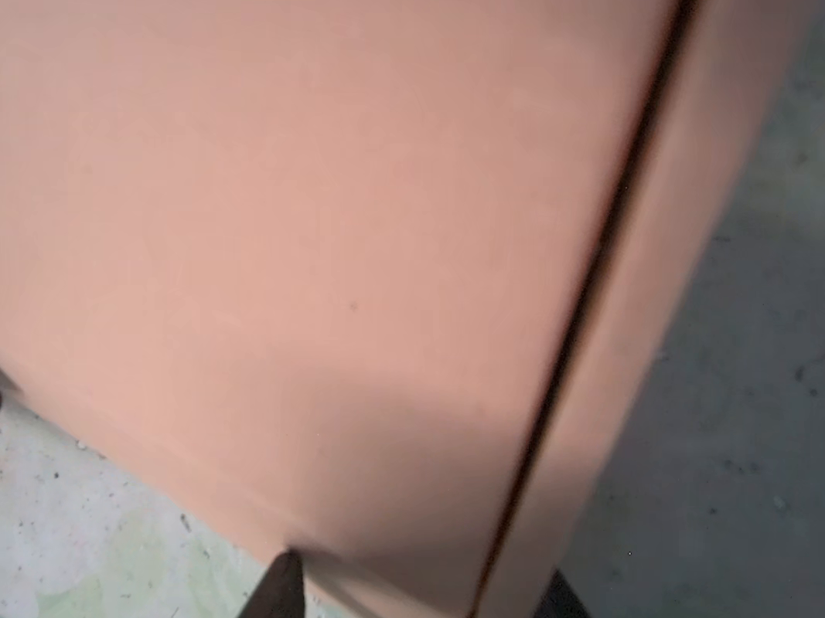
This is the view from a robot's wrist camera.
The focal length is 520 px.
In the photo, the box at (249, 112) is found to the left of the gripper.
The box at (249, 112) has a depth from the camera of 5.5 cm.
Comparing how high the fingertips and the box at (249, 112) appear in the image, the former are lower.
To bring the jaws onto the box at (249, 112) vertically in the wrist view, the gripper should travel 7.7 cm up.
